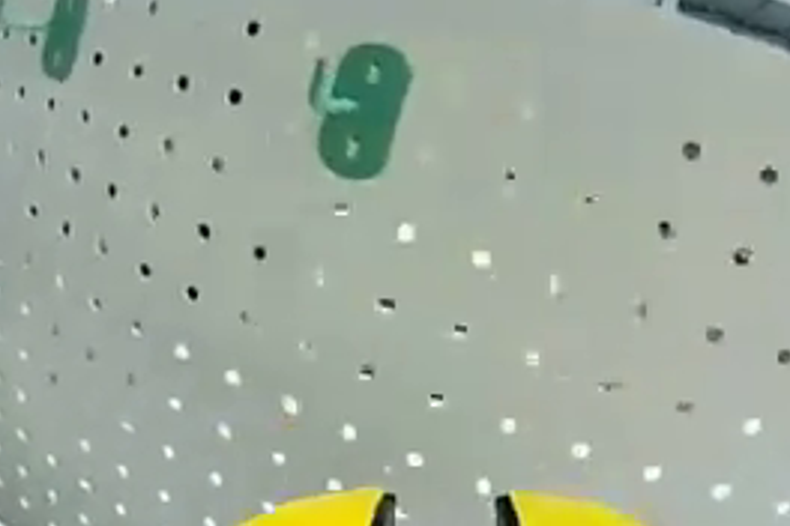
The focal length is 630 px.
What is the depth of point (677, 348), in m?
0.182
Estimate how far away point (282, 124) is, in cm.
21.4
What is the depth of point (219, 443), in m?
0.232
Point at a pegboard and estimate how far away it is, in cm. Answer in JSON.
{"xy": [635, 330], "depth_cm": 18.6}
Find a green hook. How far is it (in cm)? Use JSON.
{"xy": [363, 109], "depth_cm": 20.5}
